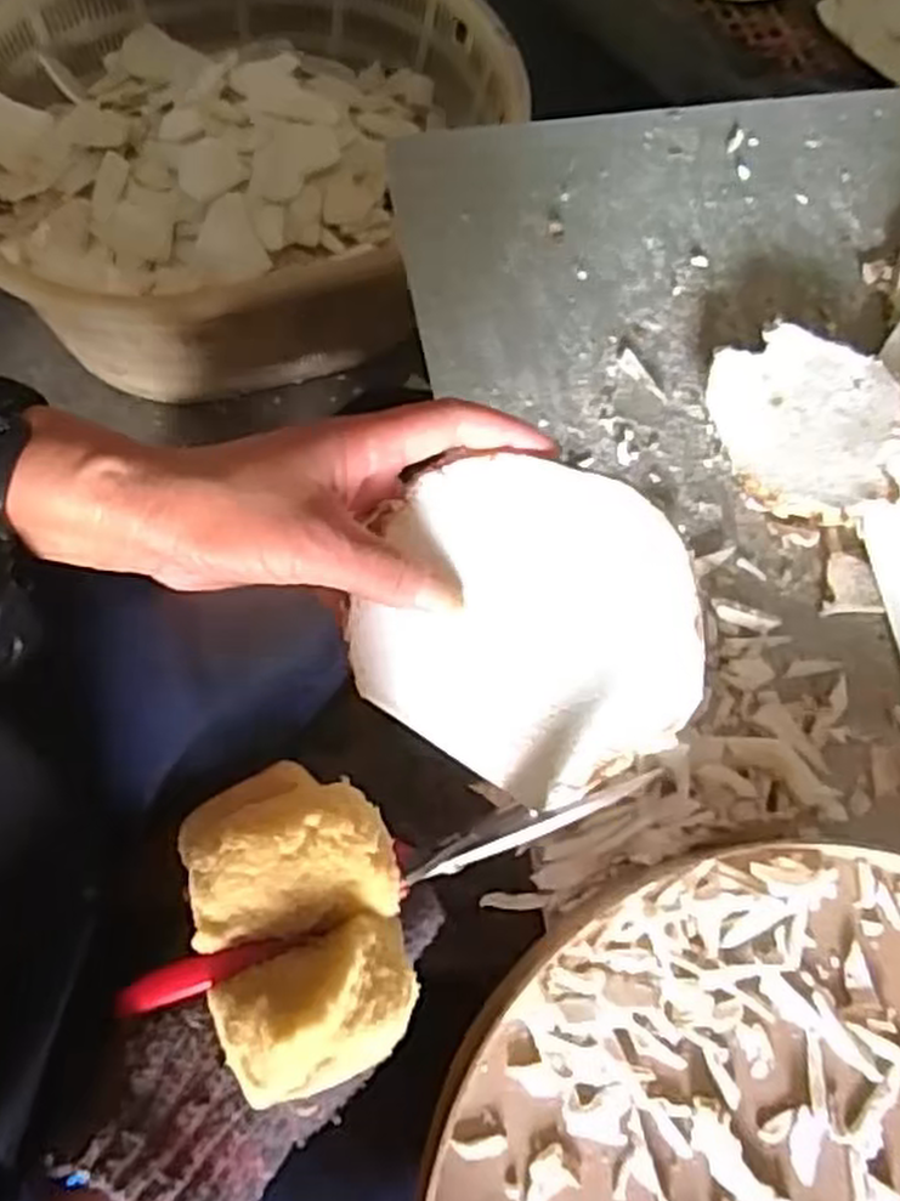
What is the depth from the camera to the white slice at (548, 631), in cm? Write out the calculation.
Edge pixels: (345, 631), (703, 631)
Physical span parallel to the image plane ~ 12.9 cm
Apparent span = 703 - 345 = 358 px
Focal length ~ 930 px
Depth = focal length * physical span / apparent span = 930 * 12.9 / 358 = 33.5 cm
